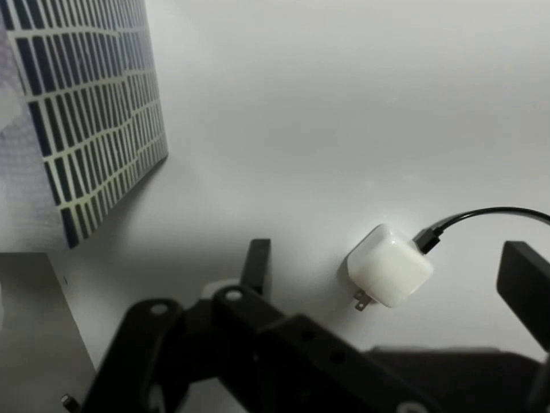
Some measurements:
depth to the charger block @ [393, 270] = 28.1 centimetres.
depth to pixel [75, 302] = 34.6 centimetres.
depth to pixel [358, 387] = 7.3 centimetres.
